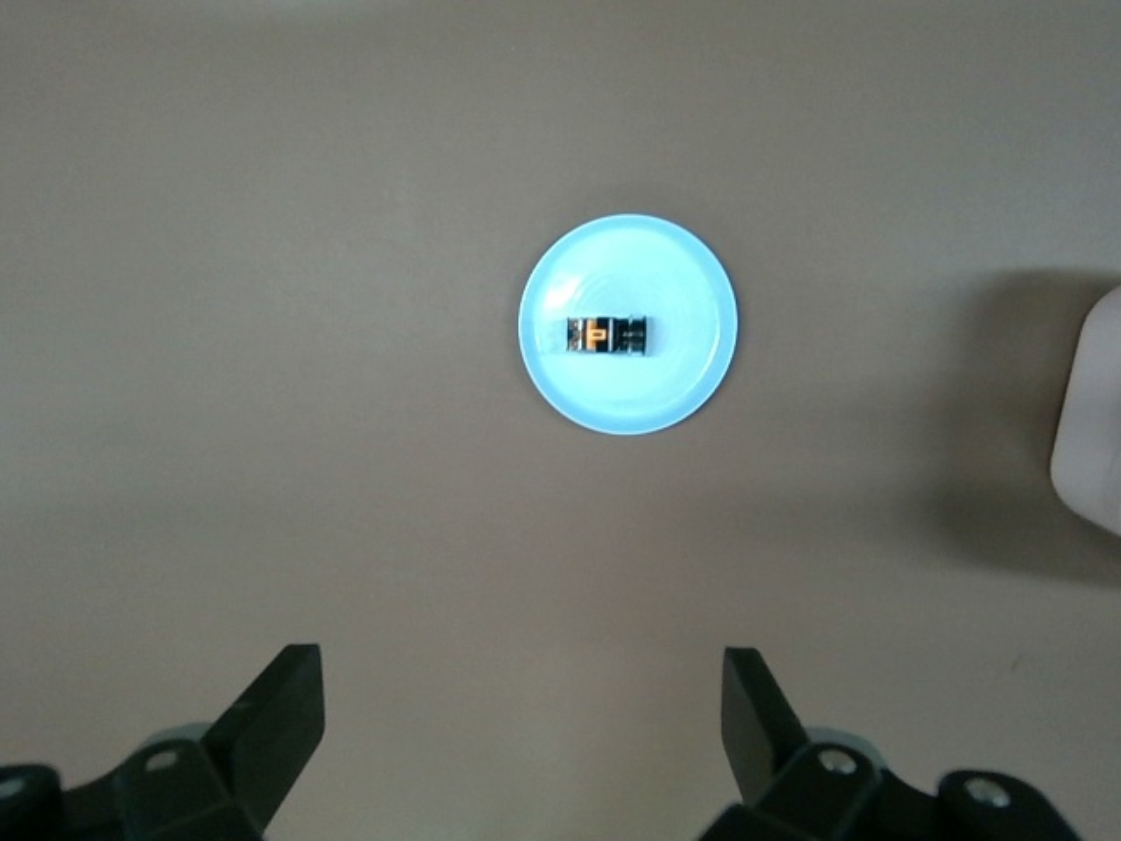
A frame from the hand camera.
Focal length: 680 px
width (the plate):
0.19 m
the switch distance to camera:
0.56 m
sensor-to-plate distance:
0.58 m
